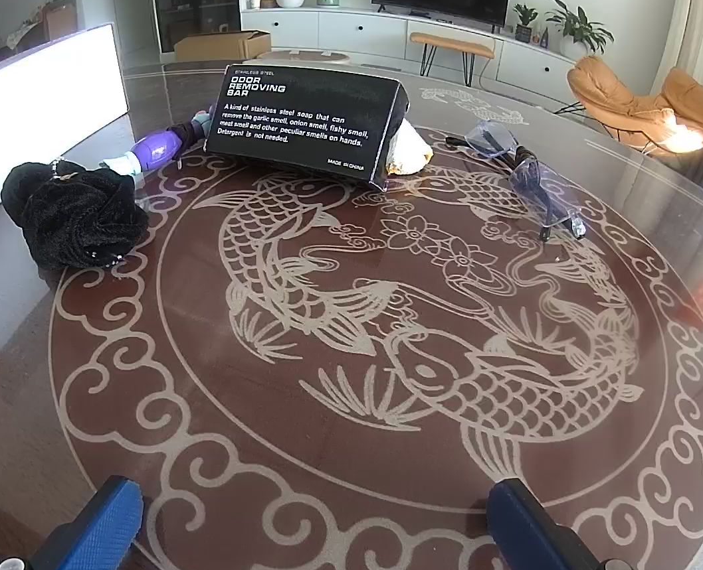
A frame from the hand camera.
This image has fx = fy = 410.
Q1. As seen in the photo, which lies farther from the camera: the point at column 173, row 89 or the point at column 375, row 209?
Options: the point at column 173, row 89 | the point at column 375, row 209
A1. the point at column 173, row 89

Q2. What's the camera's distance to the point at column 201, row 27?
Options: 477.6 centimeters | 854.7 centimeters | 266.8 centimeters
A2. 266.8 centimeters

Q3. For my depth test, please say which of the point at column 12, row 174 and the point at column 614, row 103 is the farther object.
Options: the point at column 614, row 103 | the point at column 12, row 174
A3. the point at column 614, row 103

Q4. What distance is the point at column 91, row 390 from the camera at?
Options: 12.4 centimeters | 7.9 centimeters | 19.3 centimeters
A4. 12.4 centimeters

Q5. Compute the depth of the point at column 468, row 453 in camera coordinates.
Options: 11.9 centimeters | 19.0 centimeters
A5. 11.9 centimeters

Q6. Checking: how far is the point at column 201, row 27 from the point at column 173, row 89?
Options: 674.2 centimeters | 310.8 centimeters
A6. 310.8 centimeters

